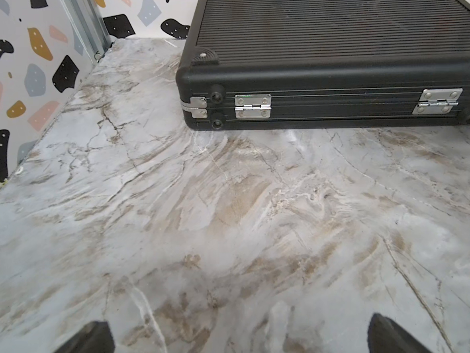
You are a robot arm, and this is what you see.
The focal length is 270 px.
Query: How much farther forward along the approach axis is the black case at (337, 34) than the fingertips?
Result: 0.219 m
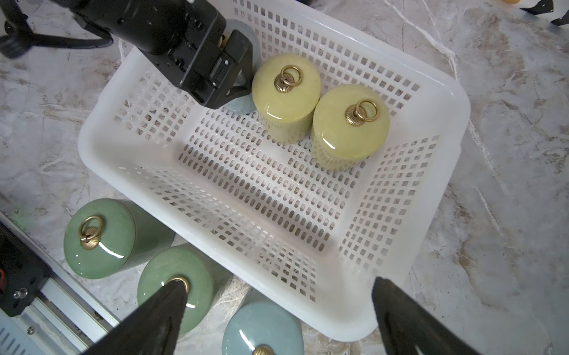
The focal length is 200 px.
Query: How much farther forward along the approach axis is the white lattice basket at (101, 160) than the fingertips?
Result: 0.127 m
